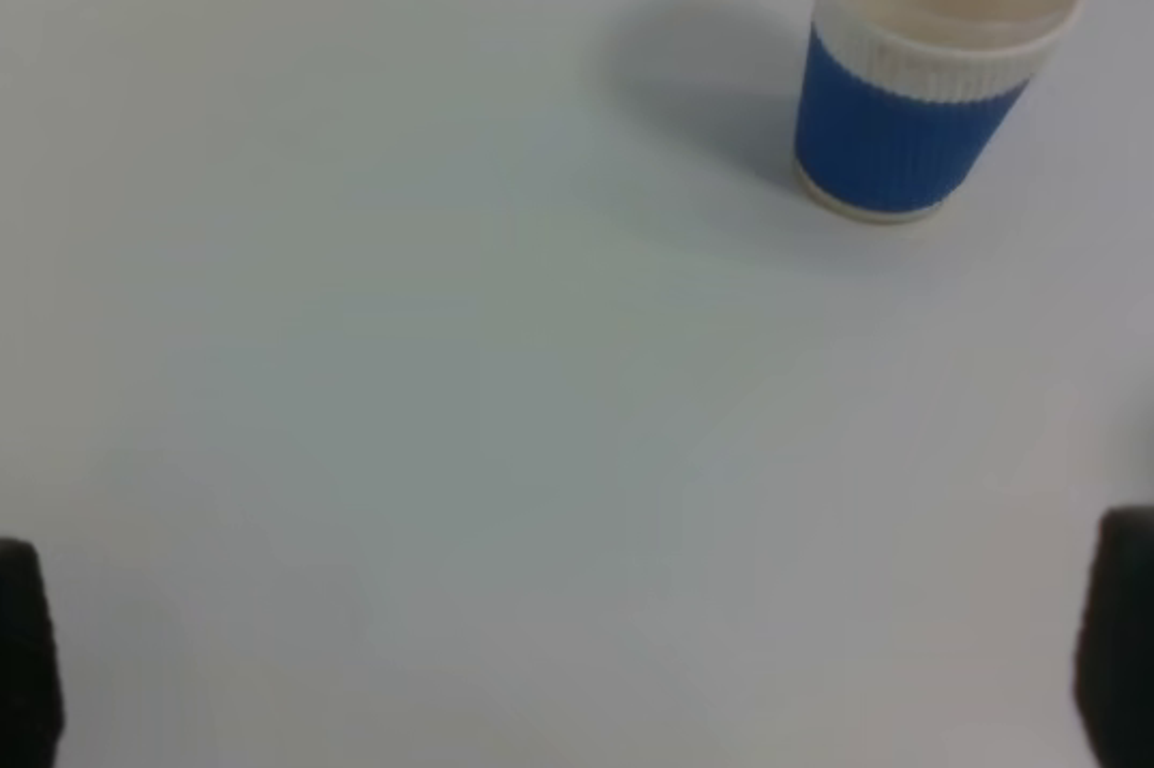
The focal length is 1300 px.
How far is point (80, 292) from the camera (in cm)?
41.1
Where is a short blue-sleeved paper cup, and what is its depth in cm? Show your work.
Position in the image: (931, 37)
Endpoints: (814, 6), (1030, 78)
Apparent size = sqrt((1030 - 814)^2 + (78 - 6)^2) = 228 px
Real size: about 6.2 cm
Distance from the camera = focal length * real size / apparent size = 1300 * 6.2 / 228 = 35.4 cm
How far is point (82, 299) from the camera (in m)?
0.409
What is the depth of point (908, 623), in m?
0.351
